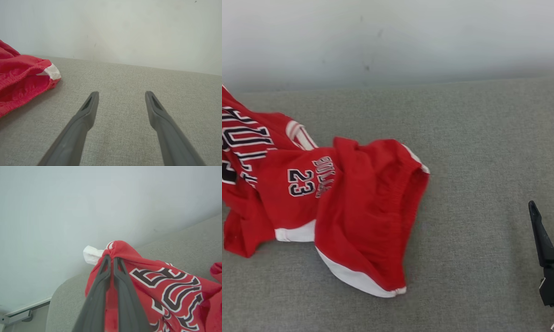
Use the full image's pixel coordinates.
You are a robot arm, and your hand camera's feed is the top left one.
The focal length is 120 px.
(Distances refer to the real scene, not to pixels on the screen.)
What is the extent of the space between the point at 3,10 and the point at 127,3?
57.2 cm

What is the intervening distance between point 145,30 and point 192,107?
1.164 feet

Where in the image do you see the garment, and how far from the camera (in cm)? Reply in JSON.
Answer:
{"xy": [2, 75], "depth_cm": 20.5}

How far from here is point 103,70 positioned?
0.34m

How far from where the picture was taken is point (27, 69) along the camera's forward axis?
0.22 metres

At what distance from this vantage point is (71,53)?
0.59 metres

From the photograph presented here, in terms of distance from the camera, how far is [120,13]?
0.44 m

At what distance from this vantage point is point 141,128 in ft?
0.59

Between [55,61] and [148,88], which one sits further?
[55,61]

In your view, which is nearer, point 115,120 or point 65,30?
point 115,120

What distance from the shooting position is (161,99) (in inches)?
9.02

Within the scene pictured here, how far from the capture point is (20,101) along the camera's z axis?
0.681ft

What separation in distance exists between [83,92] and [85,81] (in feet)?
0.13

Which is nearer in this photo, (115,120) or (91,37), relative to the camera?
(115,120)

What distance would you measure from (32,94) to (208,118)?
31.8 cm

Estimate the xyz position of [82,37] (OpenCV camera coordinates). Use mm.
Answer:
(-128, -204, 537)

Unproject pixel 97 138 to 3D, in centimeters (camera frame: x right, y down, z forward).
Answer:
(-1.8, 7.9, 16.9)

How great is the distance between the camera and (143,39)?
47.4cm
